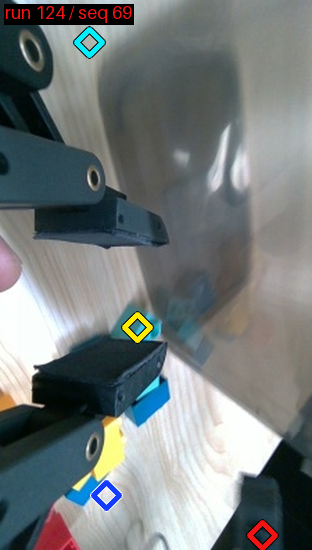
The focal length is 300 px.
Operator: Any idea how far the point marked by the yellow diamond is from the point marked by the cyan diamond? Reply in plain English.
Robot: ~14.6 cm
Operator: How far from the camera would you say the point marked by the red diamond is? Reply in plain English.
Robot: About 17.0 cm from the camera.
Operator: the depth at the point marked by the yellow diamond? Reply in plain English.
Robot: It's about 17.9 cm away.
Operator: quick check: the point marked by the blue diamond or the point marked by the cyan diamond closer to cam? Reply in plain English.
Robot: The point marked by the cyan diamond is nearer the lens.
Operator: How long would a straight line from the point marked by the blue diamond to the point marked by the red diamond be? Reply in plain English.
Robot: Roughly 11.4 cm in a straight line.
